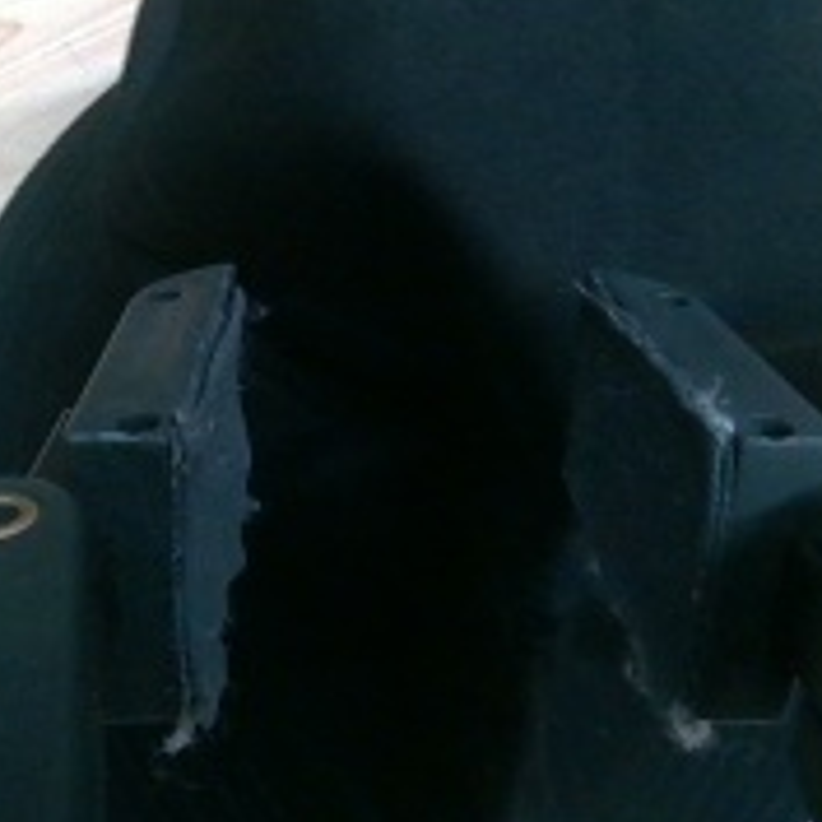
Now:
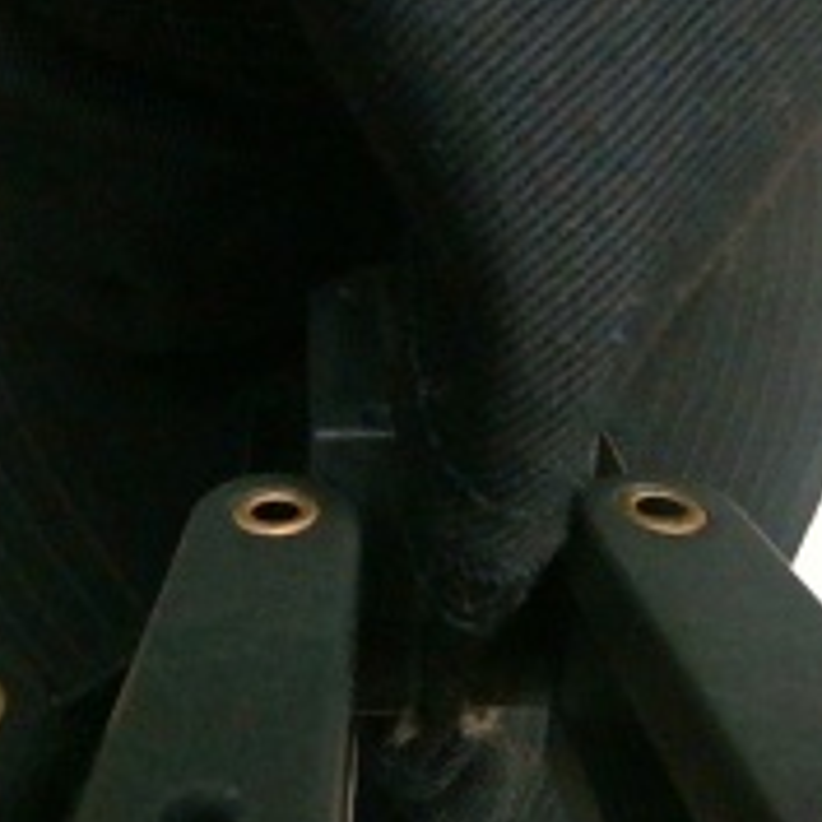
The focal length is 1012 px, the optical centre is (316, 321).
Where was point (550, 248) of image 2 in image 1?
moved
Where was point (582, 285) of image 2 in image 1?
moved
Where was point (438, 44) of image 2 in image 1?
moved
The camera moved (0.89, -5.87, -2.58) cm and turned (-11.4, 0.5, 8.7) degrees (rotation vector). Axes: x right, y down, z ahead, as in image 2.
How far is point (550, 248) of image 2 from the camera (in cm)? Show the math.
Same point in image 1: it moved, so can't triangulate
Estimated depth: about 6.5 cm
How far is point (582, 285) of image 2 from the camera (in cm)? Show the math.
Same point in image 1: it moved, so can't triangulate
Estimated depth: about 6.6 cm
